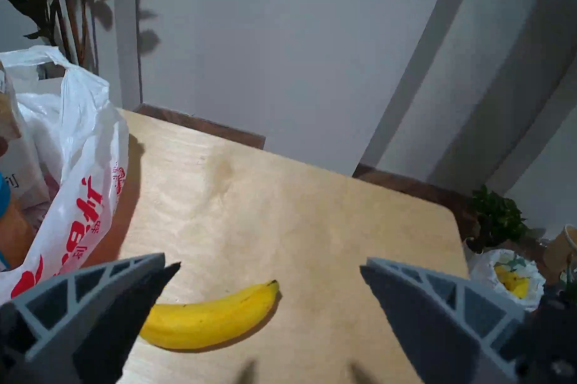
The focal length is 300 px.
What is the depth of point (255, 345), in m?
0.26
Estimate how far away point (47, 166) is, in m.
0.35
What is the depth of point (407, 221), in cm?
40.8
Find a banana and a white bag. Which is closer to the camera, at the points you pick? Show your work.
Banana: pixel (173, 325), depth: about 23.2 cm
White bag: pixel (79, 131), depth: about 29.1 cm
Depths: 23.2 < 29.1
Closer: banana
